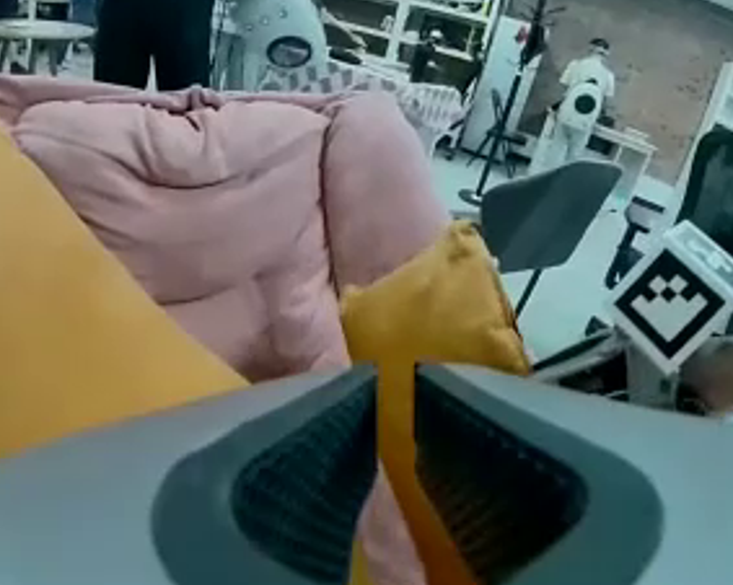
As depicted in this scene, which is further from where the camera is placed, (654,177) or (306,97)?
(654,177)

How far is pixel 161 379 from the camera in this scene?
0.795ft

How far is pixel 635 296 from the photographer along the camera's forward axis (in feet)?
0.73

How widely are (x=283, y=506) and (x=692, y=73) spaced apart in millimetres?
4856

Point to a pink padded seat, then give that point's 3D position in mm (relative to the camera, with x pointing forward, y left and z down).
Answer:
(239, 203), at (430, 146, -97)

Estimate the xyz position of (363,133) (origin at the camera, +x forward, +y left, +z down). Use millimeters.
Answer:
(517, 6, -222)

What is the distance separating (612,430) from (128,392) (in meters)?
0.24

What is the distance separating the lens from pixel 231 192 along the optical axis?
0.42 m

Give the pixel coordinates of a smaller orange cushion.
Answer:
(436, 311)

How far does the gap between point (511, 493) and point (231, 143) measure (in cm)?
42.6

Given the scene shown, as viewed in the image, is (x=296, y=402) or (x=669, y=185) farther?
(x=669, y=185)

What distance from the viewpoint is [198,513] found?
5.9 cm

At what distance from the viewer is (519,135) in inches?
137.43

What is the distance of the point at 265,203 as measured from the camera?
45.7 cm

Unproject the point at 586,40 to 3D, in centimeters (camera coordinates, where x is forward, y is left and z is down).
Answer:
(307.5, -231.5, -249.3)

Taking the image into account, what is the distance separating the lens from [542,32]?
1966mm

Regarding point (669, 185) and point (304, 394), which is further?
point (669, 185)

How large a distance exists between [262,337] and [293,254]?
0.367 ft

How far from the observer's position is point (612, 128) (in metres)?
3.32
